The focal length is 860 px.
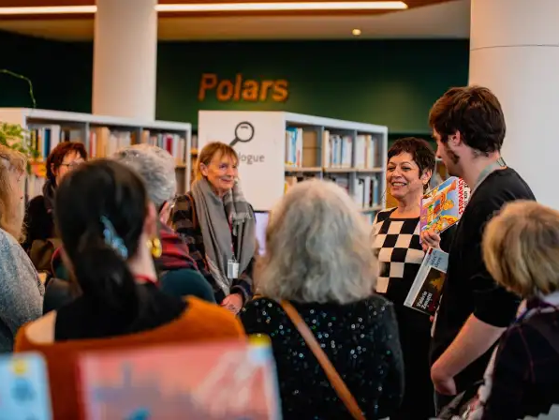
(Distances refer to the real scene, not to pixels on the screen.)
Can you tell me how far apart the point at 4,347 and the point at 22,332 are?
4.03ft

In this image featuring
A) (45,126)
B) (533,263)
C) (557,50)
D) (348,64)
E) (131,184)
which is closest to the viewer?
(131,184)

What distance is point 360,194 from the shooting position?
371 inches

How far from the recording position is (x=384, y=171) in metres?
9.94

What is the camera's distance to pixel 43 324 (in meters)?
1.67

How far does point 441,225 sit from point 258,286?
1295mm

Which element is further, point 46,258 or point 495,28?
point 495,28

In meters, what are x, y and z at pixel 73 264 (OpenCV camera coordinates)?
(-0.39, 0.10, 1.64)

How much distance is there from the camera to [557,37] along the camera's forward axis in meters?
5.96

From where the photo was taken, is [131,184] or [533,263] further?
[533,263]

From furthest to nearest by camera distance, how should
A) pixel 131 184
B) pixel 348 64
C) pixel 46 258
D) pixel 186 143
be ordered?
pixel 348 64
pixel 186 143
pixel 46 258
pixel 131 184

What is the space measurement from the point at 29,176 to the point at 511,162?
139 inches

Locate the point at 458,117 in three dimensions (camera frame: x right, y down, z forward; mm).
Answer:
(579, -298, 2778)

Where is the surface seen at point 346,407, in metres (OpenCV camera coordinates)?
(0.17, 0.50, 2.19)

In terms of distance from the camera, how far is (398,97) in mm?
13166

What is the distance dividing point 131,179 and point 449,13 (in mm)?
9650

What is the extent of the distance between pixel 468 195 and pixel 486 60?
3.10m

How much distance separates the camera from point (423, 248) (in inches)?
143

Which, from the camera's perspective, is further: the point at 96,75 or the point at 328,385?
the point at 96,75

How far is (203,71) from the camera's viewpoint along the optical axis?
13931 millimetres

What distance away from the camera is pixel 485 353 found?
2.77 m

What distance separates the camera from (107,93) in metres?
9.26

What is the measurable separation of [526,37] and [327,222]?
431cm
